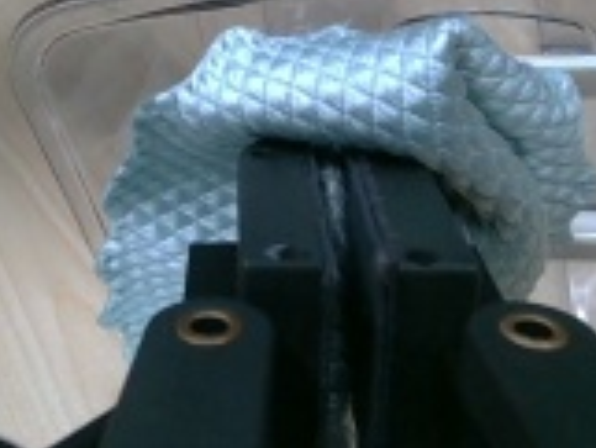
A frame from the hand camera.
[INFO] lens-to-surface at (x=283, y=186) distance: 8.8 centimeters
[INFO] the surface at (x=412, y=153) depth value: 9.1 centimeters
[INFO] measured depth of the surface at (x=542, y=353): 6.9 centimeters
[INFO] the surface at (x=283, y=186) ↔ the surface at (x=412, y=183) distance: 1.4 centimeters
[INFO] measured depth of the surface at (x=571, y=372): 6.7 centimeters
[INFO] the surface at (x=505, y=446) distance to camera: 6.4 centimeters
